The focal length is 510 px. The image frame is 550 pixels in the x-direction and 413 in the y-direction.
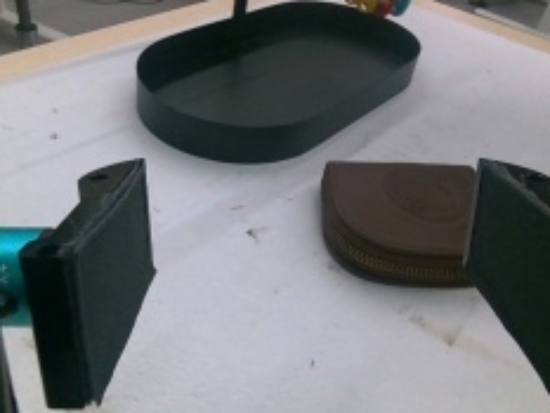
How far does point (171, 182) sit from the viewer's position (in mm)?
322

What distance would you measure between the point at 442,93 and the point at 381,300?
0.274m

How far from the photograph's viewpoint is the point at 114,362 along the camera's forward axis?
0.087m

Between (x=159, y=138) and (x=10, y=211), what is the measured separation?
0.109m

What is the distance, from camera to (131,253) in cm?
9.4

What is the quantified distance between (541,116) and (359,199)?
0.273 meters

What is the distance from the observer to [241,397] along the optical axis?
221 mm

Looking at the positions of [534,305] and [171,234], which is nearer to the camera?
[534,305]

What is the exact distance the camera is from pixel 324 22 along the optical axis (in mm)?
535

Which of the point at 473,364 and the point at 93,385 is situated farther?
the point at 473,364

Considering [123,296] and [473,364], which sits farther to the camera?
[473,364]

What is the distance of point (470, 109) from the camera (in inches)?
18.04

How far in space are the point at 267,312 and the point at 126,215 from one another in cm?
17.5

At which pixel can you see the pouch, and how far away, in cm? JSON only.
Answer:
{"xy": [402, 218], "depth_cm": 28.2}

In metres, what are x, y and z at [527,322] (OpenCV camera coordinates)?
(0.044, 0.020, 0.090)

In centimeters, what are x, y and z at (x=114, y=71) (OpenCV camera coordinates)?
(-13.5, -11.3, 42.2)

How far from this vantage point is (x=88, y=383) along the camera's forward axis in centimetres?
7.7

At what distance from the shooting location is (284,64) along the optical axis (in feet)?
1.540
